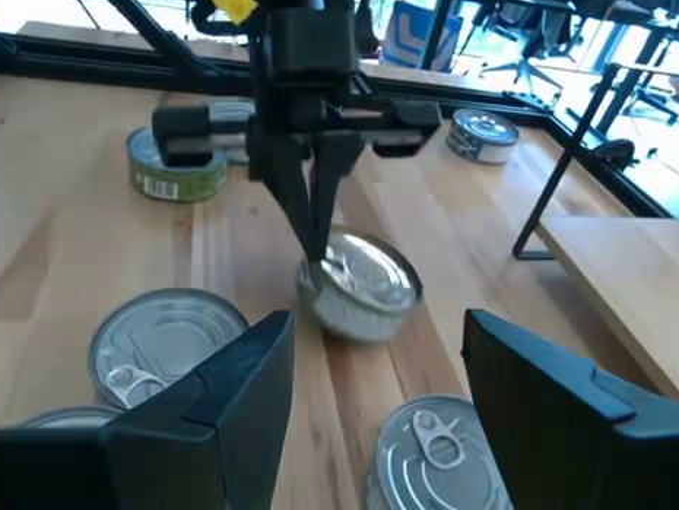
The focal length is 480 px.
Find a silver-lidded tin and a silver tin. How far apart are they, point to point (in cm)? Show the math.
Silver-lidded tin: at (167, 329), depth ≈ 26.7 cm
Silver tin: at (86, 415), depth ≈ 22.1 cm
Offset in the image plane ≈ 3.9 cm
Depth offset = 26.7 - 22.1 = 4.6 cm
Total distance = sqrt(offset in the image plane^2 + depth offset^2) = sqrt(3.9^2 + 4.6^2) = 6.0 cm
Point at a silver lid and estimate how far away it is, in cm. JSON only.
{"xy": [365, 268], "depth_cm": 32.0}
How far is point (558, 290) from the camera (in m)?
0.417
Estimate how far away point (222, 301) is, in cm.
28.8
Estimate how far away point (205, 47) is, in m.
0.625
